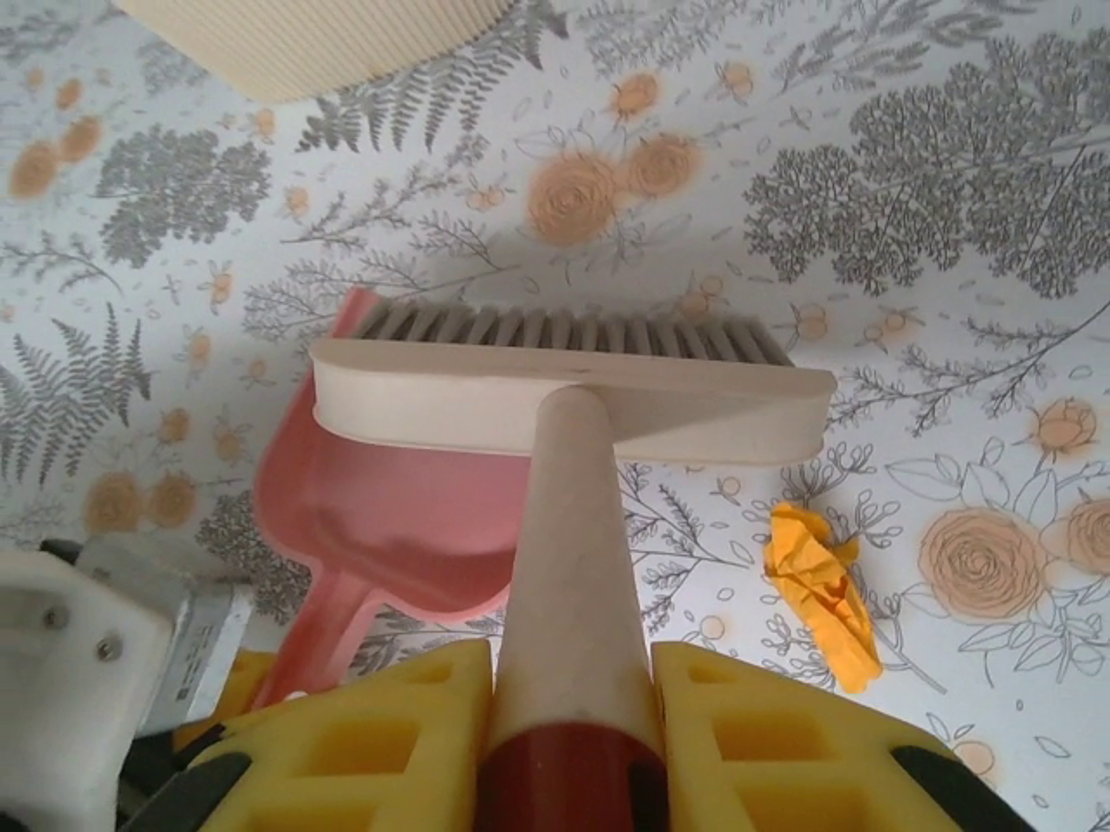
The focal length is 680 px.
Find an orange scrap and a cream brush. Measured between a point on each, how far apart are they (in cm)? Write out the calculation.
Orange scrap: at (831, 588), depth ≈ 22.9 cm
Cream brush: at (573, 390), depth ≈ 18.3 cm
Difference in the image plane ≈ 11.0 cm
Depth difference = 22.9 - 18.3 = 4.6 cm
Total distance = √(difference in the image plane² + depth difference²) = √(11.0² + 4.6²) = 11.9 cm
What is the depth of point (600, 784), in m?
0.07
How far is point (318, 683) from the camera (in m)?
0.26
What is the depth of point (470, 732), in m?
0.07
